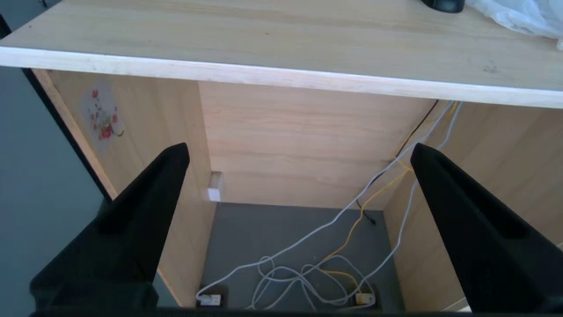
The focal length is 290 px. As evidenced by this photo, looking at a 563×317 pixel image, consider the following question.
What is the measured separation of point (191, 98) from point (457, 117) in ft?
2.450

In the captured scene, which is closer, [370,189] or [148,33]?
[148,33]

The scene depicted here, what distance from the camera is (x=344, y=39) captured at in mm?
316

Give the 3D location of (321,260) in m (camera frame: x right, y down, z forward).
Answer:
(0.160, 0.356, 1.132)

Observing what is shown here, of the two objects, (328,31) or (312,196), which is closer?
(328,31)

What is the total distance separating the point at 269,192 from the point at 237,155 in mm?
237

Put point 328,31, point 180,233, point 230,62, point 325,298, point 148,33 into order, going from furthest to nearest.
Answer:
point 325,298
point 180,233
point 328,31
point 148,33
point 230,62

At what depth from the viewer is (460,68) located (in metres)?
0.292

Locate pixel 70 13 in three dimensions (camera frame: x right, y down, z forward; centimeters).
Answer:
(-22.5, -16.7, 31.2)

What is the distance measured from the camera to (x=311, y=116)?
919 millimetres

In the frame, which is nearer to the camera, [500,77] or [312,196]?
[500,77]

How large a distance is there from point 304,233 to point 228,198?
352 millimetres

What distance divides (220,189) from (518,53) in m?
0.942

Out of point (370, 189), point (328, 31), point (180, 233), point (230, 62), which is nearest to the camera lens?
point (230, 62)

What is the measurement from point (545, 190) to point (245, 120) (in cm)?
75.2

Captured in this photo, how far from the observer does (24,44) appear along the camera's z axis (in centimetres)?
26.2

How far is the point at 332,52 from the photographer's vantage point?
293 mm

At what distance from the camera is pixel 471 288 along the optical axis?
0.094m

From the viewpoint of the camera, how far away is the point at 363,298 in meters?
1.061

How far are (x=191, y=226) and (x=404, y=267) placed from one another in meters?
0.777

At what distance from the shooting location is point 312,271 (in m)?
1.105

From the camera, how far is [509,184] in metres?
0.652

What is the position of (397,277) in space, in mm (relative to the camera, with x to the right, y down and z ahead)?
(448, 419, 1120)
